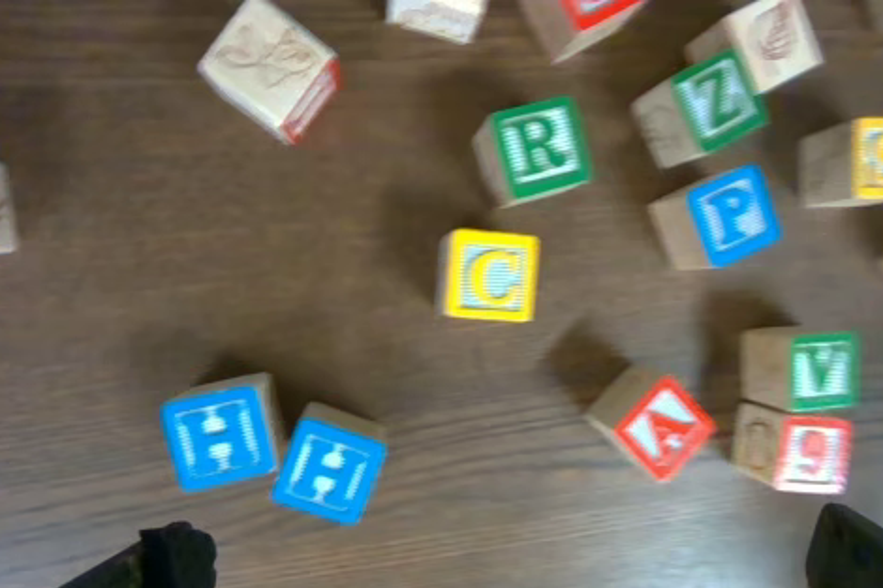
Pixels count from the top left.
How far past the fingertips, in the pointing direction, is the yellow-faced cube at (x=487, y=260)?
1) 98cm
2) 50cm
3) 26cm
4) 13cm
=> 4
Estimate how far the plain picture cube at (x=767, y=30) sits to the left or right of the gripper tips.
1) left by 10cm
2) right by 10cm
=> 2
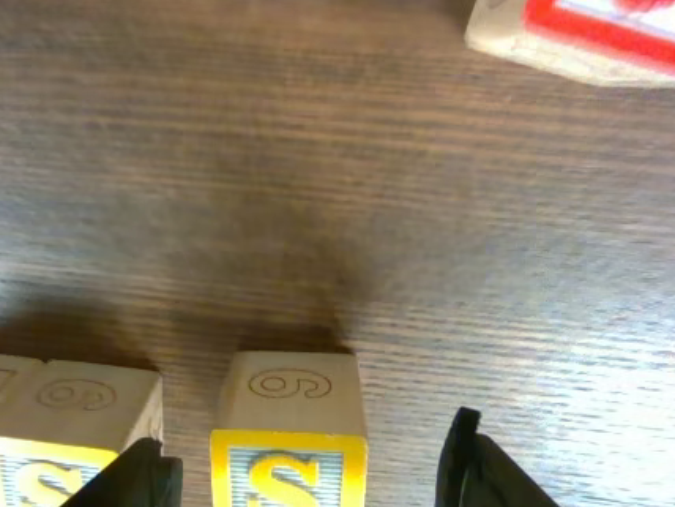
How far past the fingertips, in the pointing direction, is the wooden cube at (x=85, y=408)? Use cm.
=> 2cm
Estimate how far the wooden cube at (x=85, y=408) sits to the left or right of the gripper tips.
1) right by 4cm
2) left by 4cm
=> 2
